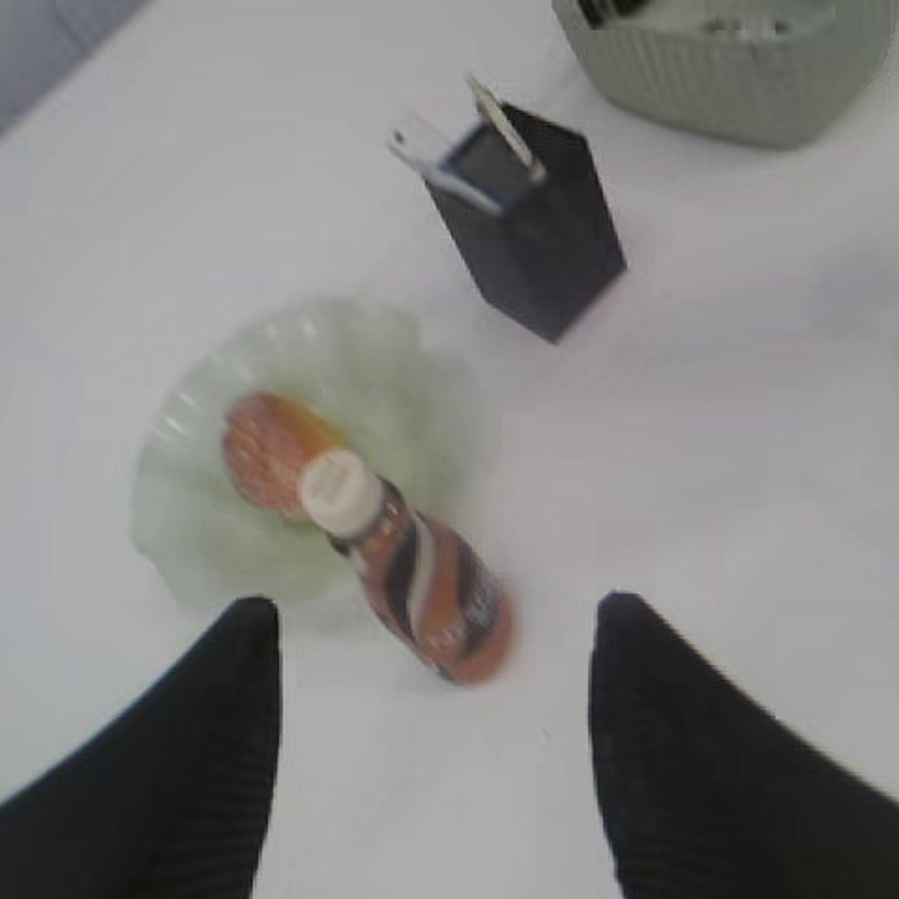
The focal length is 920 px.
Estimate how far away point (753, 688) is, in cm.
43.0
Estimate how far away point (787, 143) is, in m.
0.592
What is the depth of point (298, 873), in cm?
46.8
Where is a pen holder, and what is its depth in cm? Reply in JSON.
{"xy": [538, 225], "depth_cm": 52.3}
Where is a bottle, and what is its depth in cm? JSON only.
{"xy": [416, 590], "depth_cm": 41.3}
